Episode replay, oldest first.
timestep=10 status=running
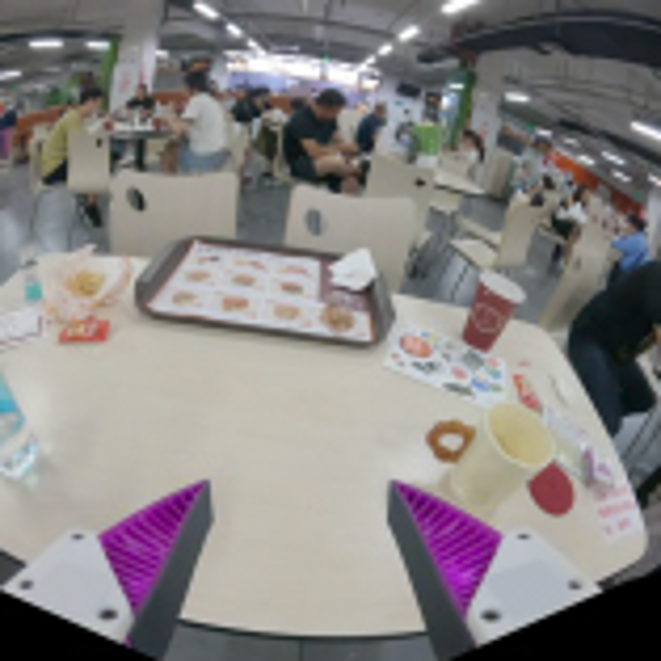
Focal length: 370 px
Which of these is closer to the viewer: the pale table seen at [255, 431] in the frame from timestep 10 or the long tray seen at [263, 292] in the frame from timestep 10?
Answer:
The pale table
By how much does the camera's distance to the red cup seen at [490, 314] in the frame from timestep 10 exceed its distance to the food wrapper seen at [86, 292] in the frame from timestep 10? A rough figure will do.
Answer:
11 cm
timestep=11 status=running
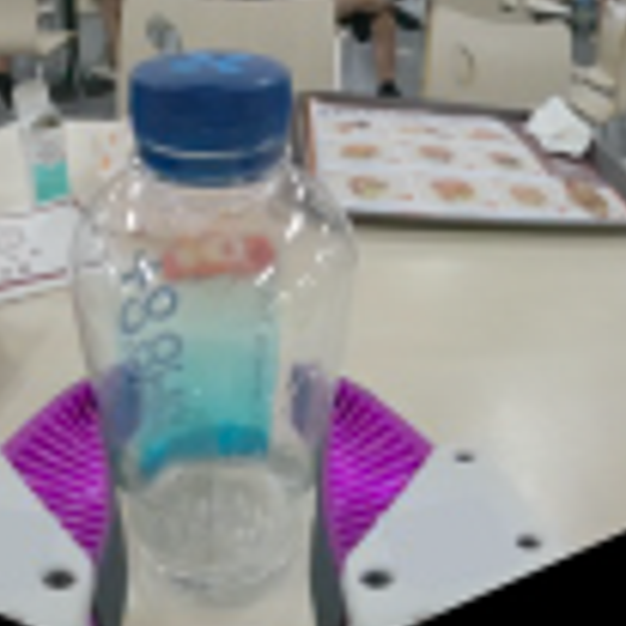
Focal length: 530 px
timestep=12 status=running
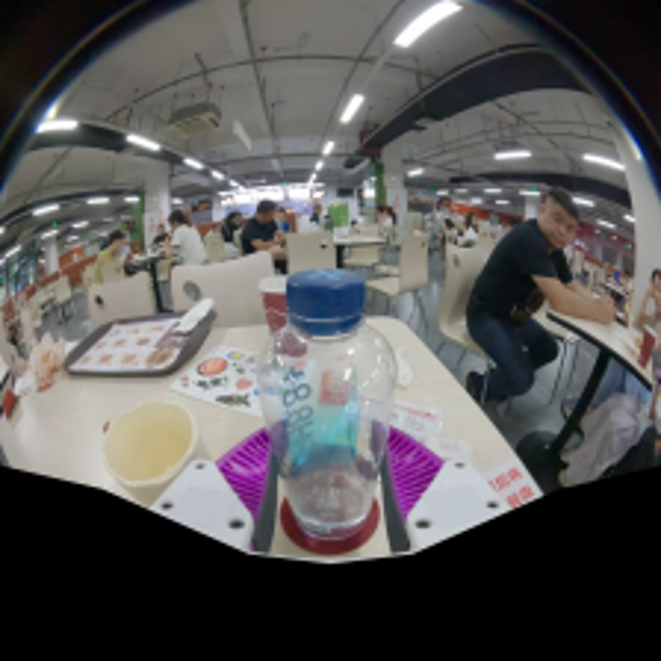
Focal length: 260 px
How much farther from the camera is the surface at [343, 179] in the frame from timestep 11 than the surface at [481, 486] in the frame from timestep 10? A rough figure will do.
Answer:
16 cm
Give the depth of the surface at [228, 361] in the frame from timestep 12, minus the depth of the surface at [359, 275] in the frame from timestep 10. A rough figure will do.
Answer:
-26 cm
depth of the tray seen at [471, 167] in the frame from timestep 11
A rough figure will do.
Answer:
53 cm
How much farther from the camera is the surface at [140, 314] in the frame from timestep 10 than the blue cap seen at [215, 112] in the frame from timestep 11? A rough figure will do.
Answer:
45 cm
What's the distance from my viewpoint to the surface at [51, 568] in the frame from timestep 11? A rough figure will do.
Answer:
7 cm
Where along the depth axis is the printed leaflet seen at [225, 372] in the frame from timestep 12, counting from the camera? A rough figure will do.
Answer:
40 cm
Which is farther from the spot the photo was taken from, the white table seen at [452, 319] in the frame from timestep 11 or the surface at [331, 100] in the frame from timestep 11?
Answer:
The surface at [331, 100] in the frame from timestep 11
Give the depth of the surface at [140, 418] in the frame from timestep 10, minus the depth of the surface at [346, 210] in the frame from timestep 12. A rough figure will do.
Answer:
-198 cm
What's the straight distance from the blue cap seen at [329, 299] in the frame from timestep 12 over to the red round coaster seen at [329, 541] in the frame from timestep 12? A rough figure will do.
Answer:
20 cm
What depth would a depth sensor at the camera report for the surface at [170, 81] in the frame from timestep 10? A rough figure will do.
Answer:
537 cm
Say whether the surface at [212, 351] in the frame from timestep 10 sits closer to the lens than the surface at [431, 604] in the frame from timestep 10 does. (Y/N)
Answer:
N
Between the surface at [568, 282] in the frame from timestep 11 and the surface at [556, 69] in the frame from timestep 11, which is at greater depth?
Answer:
The surface at [556, 69] in the frame from timestep 11
